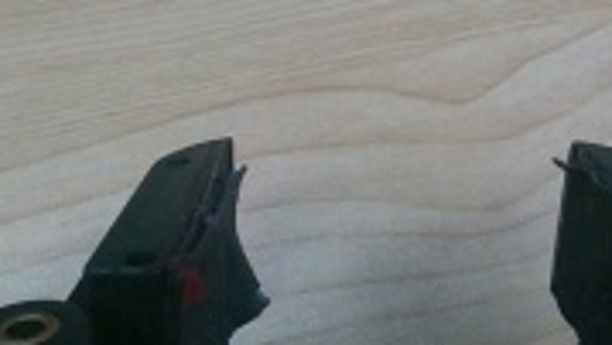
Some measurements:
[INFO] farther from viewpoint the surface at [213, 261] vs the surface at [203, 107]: The surface at [203, 107]
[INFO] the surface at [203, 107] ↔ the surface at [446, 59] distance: 5.2 cm
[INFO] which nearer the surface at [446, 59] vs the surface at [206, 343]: The surface at [206, 343]
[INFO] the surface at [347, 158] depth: 14.7 cm
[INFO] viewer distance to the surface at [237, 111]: 15.4 cm
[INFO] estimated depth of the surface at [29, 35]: 16.8 cm
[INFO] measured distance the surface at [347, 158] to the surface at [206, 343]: 7.0 cm
